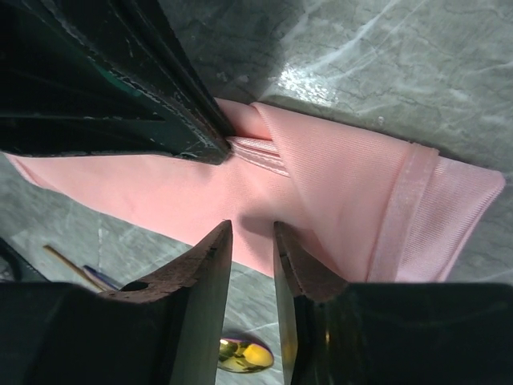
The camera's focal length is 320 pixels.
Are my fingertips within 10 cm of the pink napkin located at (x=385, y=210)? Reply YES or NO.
YES
